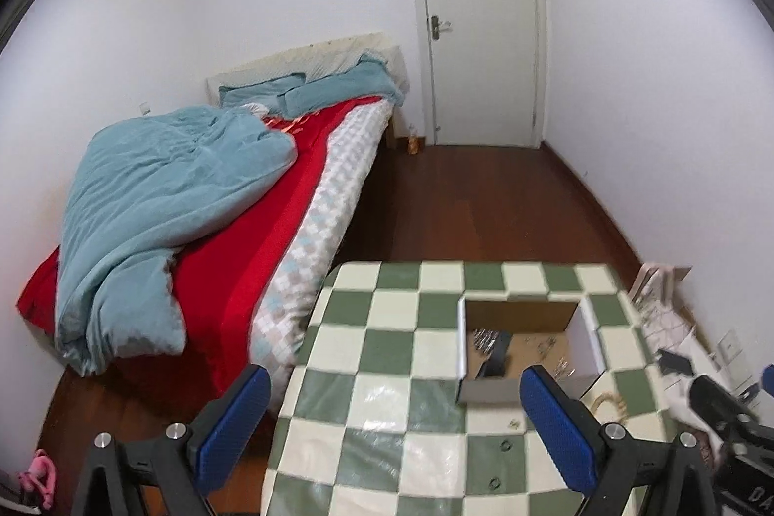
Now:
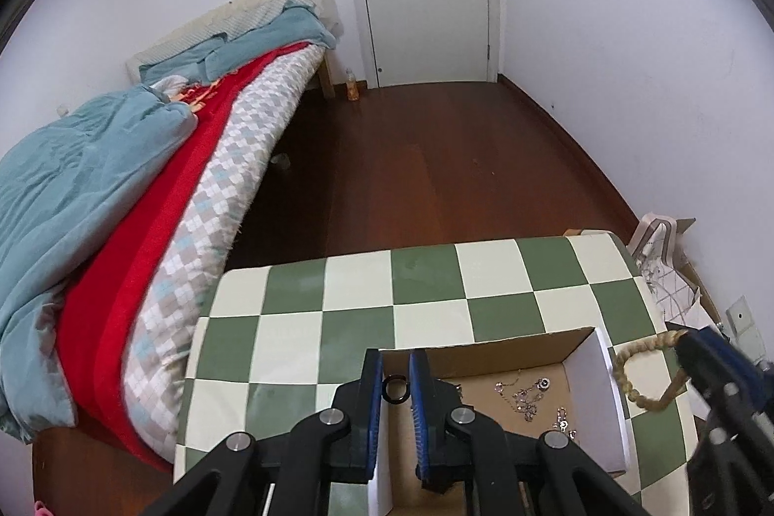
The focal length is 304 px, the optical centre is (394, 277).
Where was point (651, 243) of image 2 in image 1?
[649, 285]
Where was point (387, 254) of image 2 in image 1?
[461, 262]
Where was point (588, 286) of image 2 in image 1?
[584, 294]
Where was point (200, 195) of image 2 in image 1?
[313, 210]
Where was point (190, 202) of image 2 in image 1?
[306, 213]
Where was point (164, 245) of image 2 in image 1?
[290, 238]
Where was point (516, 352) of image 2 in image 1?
[536, 313]
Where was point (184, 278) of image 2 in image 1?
[306, 264]
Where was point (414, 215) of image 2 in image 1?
[462, 258]
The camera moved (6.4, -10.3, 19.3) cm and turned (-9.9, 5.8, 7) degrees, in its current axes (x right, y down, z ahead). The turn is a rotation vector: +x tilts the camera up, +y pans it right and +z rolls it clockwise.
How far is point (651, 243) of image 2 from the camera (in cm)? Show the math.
Match in image 1: (649, 285)
Lens distortion: too large to triangulate
Depth by eye ≈ 51.1 cm
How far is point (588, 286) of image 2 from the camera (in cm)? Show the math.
Match in image 1: (584, 294)
Lens distortion: too large to triangulate
Depth by eye ≈ 30.2 cm
